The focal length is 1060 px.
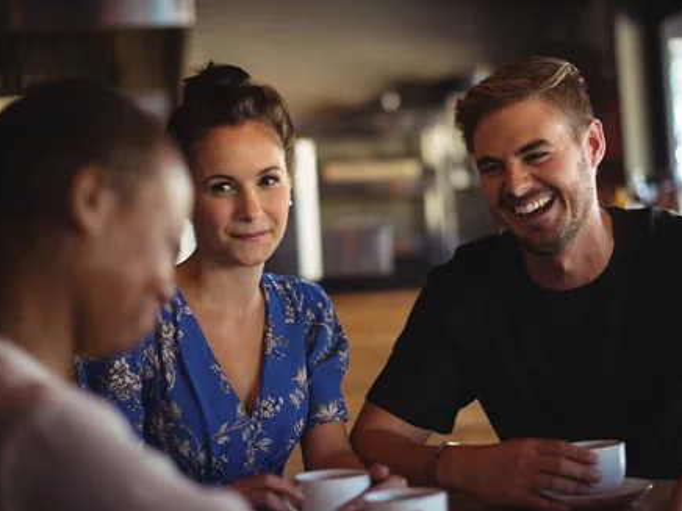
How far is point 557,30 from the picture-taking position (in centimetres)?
725

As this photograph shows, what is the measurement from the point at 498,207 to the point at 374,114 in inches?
208

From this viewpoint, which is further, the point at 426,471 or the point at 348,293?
the point at 348,293

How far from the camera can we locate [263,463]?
180 centimetres

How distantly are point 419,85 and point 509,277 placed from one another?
5.65 m

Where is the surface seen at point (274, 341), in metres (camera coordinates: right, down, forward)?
(-0.12, 0.15, 1.87)

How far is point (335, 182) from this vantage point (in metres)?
7.00

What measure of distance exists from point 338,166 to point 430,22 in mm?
1286

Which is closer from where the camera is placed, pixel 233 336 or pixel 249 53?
pixel 233 336

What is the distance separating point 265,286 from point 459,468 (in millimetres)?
609

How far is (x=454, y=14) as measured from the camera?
7.43 meters

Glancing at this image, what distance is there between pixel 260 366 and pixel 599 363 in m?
0.58

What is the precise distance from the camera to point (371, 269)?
7008mm

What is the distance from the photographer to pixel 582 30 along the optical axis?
23.3 ft

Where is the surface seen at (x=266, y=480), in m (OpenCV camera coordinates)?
(-0.10, 0.29, 1.39)

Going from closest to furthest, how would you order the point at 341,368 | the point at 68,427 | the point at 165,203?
the point at 68,427
the point at 165,203
the point at 341,368

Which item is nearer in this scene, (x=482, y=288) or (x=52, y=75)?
(x=482, y=288)

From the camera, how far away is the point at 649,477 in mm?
1735

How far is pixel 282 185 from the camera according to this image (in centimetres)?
181

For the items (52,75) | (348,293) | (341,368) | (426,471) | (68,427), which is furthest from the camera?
(52,75)

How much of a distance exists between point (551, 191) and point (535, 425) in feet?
1.31

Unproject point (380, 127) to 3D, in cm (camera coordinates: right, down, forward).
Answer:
(26, -85, 702)

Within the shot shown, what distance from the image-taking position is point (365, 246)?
7023 mm
